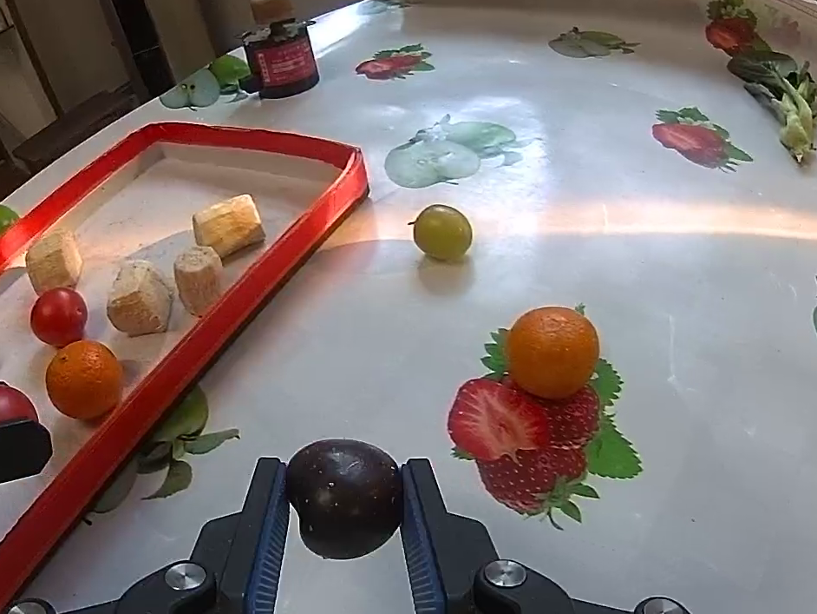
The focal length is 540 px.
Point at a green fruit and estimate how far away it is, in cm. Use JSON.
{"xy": [443, 234], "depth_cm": 24.1}
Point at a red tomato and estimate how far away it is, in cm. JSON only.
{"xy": [57, 313], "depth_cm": 24.8}
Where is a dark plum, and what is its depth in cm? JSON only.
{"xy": [342, 485], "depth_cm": 10.8}
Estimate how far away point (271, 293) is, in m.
0.262
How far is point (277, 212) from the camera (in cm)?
30.3
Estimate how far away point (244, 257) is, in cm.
28.1
